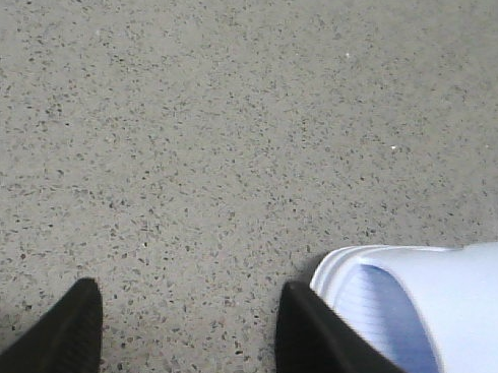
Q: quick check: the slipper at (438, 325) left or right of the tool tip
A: right
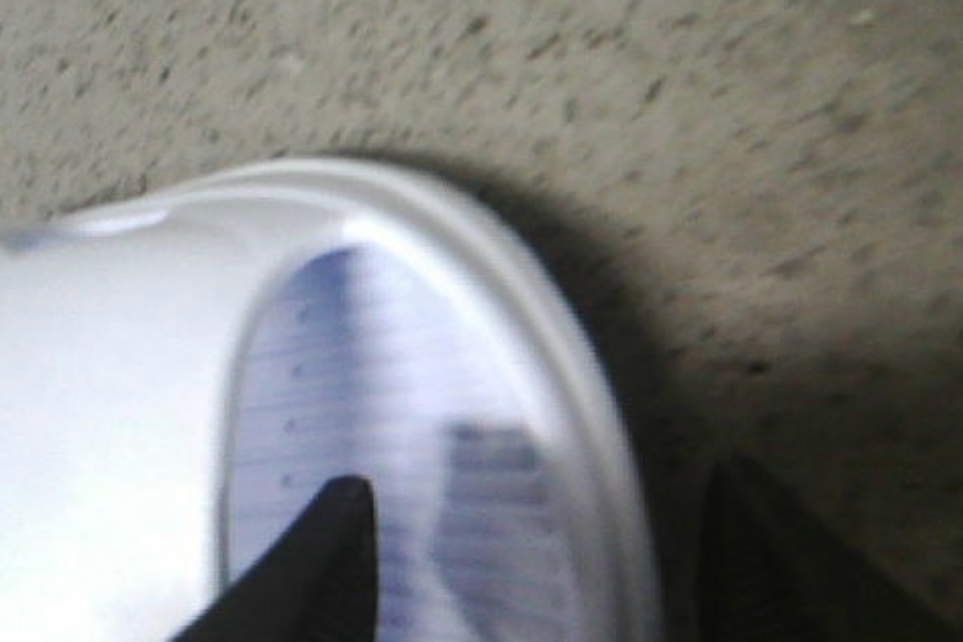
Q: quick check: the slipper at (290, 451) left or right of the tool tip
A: left
